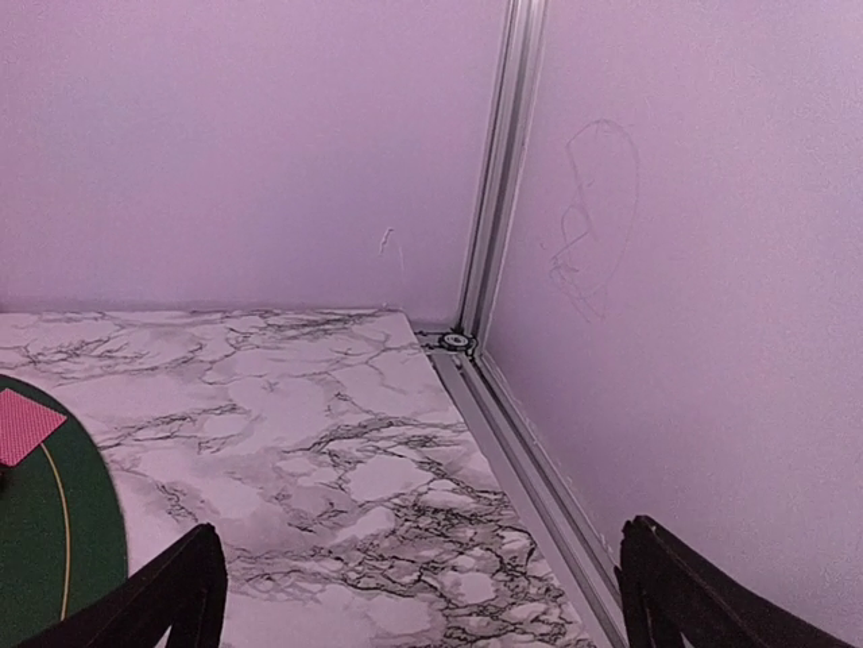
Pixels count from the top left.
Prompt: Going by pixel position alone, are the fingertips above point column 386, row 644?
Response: Yes.

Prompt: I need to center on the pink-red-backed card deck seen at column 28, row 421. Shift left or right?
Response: Left.

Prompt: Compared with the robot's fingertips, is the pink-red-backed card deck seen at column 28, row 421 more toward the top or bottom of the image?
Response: Top.

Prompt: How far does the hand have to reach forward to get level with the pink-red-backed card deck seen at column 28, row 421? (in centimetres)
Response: 14.2 cm.

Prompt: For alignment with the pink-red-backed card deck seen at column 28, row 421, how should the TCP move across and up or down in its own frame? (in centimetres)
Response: Left 30.0 cm, down 9.7 cm.

